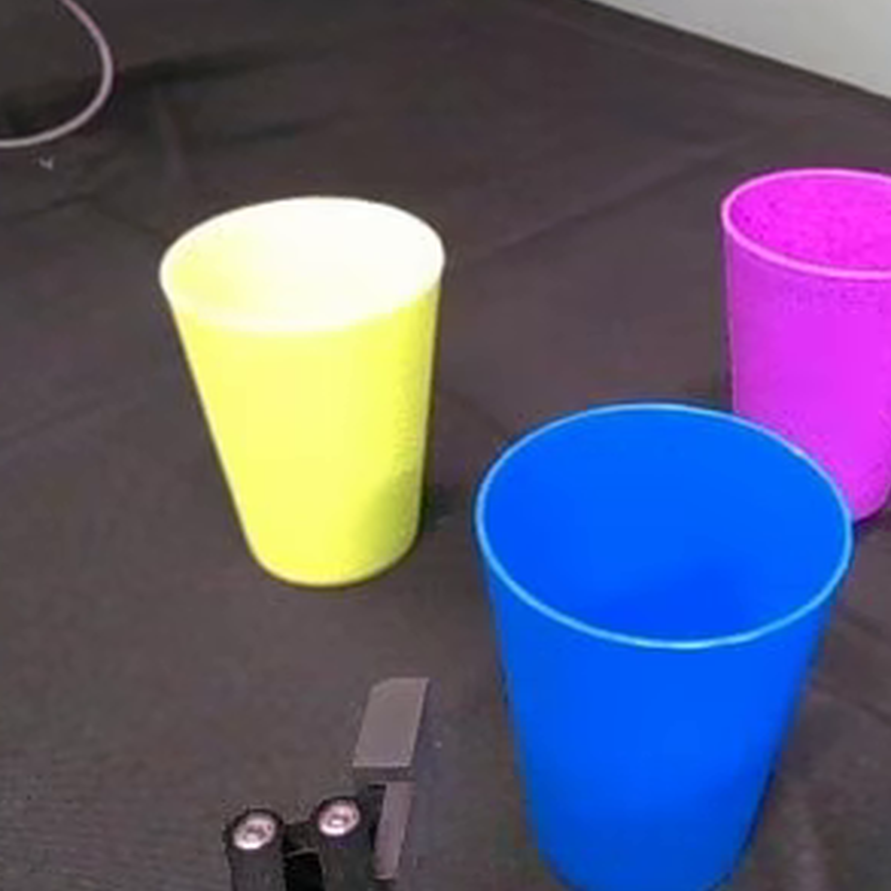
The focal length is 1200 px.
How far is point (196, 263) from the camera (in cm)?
28.1
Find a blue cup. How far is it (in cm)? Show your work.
Pixel: (661, 603)
Endpoints: (641, 405), (728, 878)
Size in pixels = √((728 - 641)² + (878 - 405)²) = 481 px
Real size ≈ 9.3 cm
Depth = focal length × real size / size in pixels = 1200 × 9.3 / 481 = 23.2 cm
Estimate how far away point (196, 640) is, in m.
0.283
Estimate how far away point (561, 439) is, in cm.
22.5
